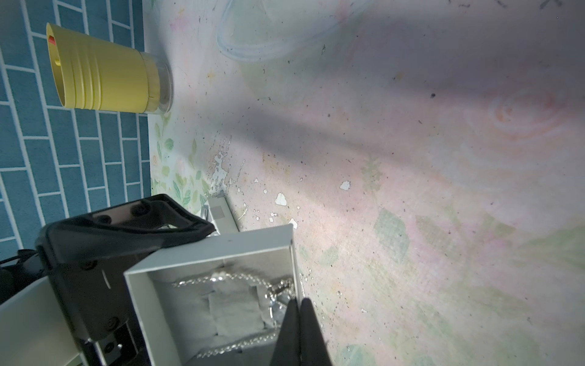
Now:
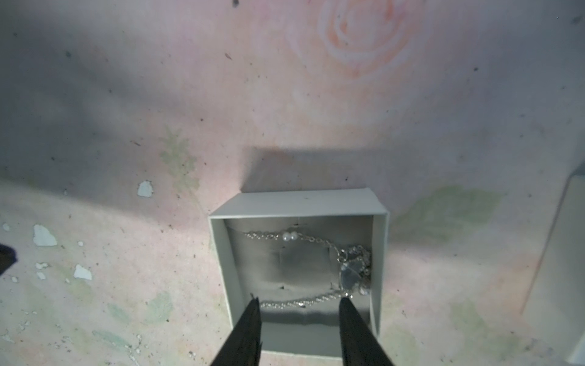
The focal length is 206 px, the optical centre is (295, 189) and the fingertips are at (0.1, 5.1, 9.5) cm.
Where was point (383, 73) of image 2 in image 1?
[538, 139]
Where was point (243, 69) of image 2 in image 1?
[428, 129]
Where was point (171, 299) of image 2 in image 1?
[338, 252]
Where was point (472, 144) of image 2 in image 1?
out of view
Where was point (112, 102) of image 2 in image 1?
[343, 139]
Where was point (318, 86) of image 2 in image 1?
[481, 142]
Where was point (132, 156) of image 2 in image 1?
[344, 167]
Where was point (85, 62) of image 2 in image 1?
[336, 119]
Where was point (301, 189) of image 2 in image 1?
[451, 205]
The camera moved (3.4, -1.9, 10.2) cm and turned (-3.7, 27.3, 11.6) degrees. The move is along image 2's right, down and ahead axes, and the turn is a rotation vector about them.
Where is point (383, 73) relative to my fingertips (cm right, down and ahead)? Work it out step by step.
In image 1: (538, 139)
Lens distortion: small, but non-square pixels can throw off triangulation
Depth ≈ 9.1 cm
Right of the camera ≈ 3.9 cm
Down from the camera ≈ -4.8 cm
From the fingertips = (right, down, depth) − fingertips = (3.9, -4.8, 9.1) − (0.1, 5.1, 9.5) = (3.8, -9.9, -0.4) cm
Would the fingertips close on that exact spot? no
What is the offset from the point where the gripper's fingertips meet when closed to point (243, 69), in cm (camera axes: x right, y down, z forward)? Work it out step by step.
In image 1: (428, 129)
Lens distortion: small
Without the rotation = (428, 129) rotated by (3.7, -27.3, -11.6) degrees = (304, 111)
Shift in x = 304 − 243 = 61 px
Pixels from centre = 304 − 295 = 9 px
Depth = (focal length × move right − pixels from centre × move ahead) ÷ shift = (206 × 3.4 − 9 × 10.2) ÷ 61 = (700.4 − 91.8) ÷ 61 = 608.6 ÷ 61 = 10.0 cm
Right of the camera ≈ -2.5 cm
Down from the camera ≈ -5.4 cm
From the fingertips = (right, down, depth) − fingertips = (-2.5, -5.4, 10.0) − (0.1, 5.1, 9.5) = (-2.6, -10.5, 0.5) cm
Would the fingertips close on that exact spot? no
